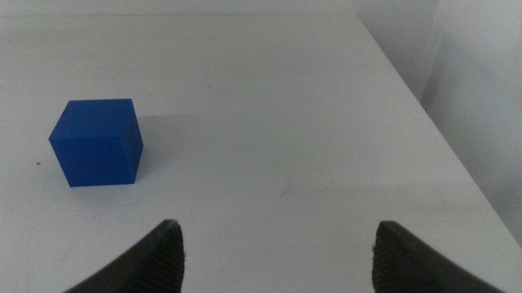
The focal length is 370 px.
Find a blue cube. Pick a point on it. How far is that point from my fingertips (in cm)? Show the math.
Where the fingertips would meet: pixel (281, 243), depth ≈ 11.9 cm
Blue cube: pixel (95, 138), depth ≈ 27.1 cm
Ahead = object depth − fingertip depth = 27.1 − 11.9 = 15.2 cm
Right of the fingertips ≈ -12.8 cm
Down from the fingertips ≈ -3.7 cm
Distance = √(ahead² + right² + down²) = √(15.2² + (-12.8)² + (-3.7)²) = 20.2 cm
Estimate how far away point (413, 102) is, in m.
0.406
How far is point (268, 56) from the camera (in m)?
0.492
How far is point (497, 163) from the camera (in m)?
0.478
